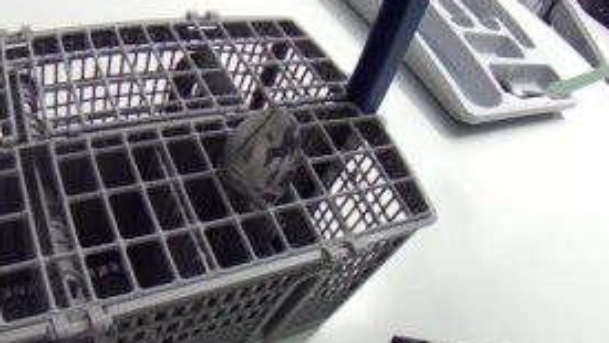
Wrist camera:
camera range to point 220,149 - 0.200 m
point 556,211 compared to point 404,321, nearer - Point 404,321
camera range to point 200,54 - 0.244 m
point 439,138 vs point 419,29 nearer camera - Point 439,138
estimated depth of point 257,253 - 0.189 m
